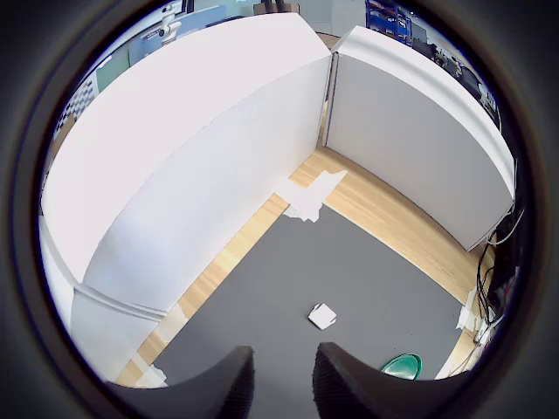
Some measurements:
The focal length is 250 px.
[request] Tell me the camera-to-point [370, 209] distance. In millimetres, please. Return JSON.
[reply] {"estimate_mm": 338}
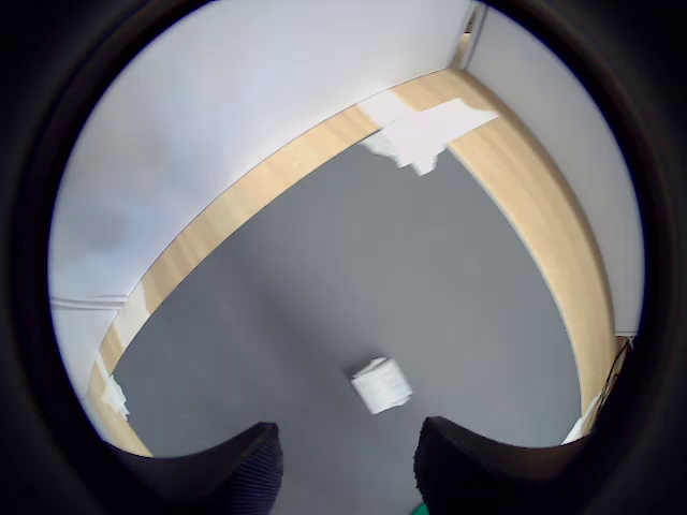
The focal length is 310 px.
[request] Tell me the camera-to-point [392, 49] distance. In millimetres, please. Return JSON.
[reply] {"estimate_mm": 137}
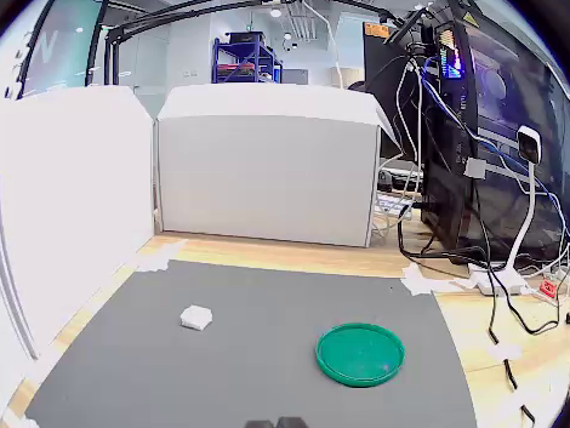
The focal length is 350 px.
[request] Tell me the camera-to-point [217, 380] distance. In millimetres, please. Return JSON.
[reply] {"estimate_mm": 251}
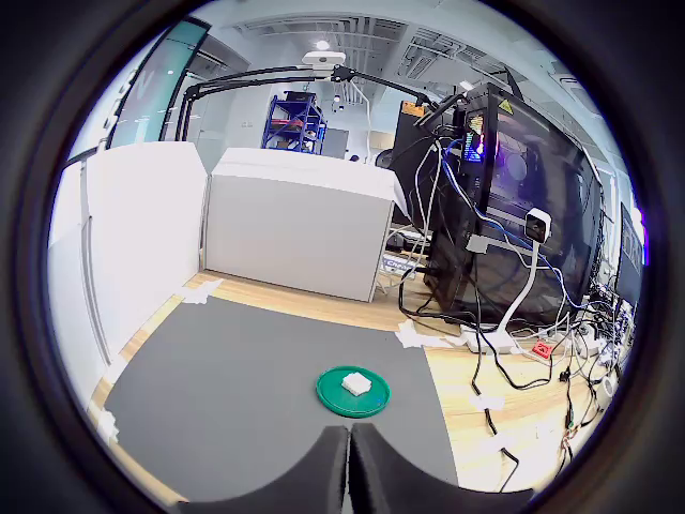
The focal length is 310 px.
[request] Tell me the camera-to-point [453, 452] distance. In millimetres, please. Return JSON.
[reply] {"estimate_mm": 232}
